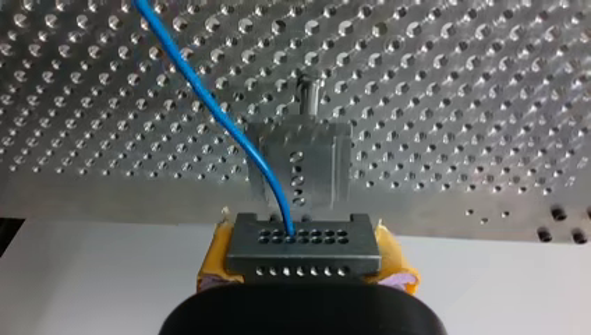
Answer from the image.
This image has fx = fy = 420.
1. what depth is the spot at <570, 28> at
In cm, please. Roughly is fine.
24 centimetres
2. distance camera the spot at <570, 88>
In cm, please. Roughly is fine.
27 centimetres
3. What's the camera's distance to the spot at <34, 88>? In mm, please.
297 millimetres
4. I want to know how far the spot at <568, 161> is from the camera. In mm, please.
313 millimetres
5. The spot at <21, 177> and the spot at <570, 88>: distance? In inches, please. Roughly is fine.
17 inches
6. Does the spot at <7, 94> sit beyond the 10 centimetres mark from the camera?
yep
